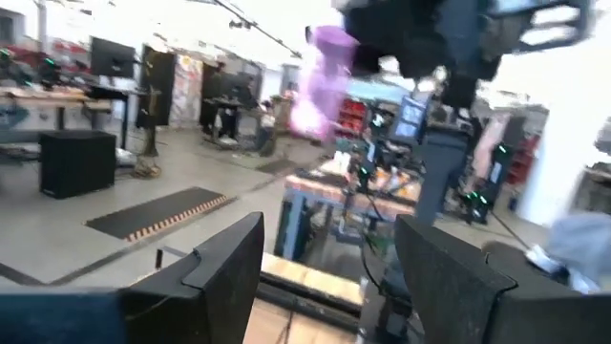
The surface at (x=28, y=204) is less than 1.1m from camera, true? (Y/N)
N

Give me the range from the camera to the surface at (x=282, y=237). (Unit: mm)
2257

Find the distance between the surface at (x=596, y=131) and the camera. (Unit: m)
3.88

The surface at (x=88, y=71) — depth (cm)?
350

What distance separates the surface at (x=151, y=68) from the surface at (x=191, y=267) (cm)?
514

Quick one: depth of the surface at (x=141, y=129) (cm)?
486

